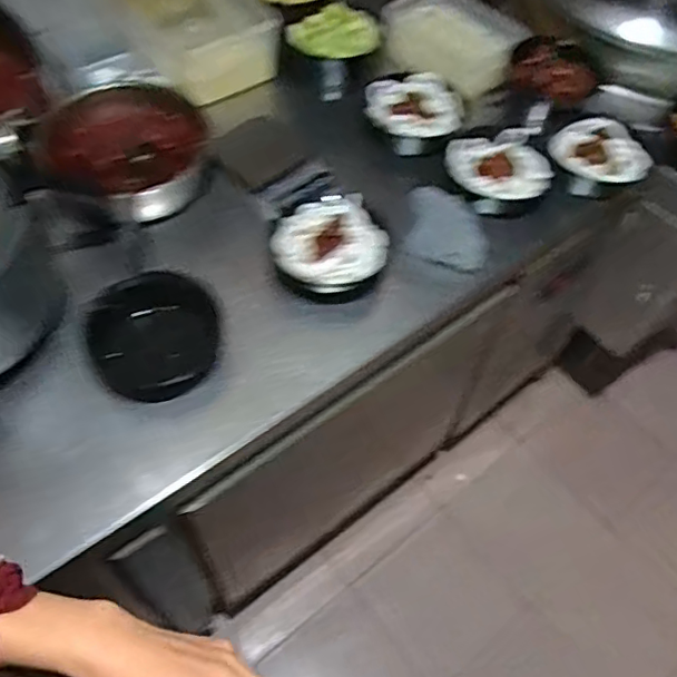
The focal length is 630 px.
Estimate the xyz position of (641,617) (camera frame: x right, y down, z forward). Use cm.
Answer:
(73.1, 67.3, 146.7)

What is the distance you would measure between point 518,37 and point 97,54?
72.9cm

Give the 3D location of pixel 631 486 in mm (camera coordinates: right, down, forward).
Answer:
(760, 384, 1600)

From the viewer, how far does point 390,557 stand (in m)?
1.496

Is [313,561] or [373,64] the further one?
[313,561]

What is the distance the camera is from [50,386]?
2.616 feet

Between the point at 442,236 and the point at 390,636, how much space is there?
954 millimetres

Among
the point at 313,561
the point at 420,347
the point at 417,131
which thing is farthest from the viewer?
the point at 313,561

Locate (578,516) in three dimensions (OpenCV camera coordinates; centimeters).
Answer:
(60.4, 44.8, 155.1)

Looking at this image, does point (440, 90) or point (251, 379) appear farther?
point (440, 90)

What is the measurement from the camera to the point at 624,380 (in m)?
1.906

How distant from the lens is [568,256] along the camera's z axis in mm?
1066

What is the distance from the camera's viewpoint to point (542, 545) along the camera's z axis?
1519 mm

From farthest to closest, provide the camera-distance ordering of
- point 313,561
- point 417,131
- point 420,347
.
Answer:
point 313,561
point 417,131
point 420,347

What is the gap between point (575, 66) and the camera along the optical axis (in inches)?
43.08

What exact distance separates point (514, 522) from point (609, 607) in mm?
292

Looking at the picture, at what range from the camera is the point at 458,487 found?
1582 millimetres

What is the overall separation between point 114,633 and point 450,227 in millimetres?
710

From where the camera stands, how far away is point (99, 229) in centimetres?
91.9

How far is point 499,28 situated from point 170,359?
830 millimetres

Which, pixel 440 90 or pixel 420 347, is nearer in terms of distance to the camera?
pixel 420 347

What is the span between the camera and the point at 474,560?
1496 millimetres

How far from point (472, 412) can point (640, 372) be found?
2.286 feet
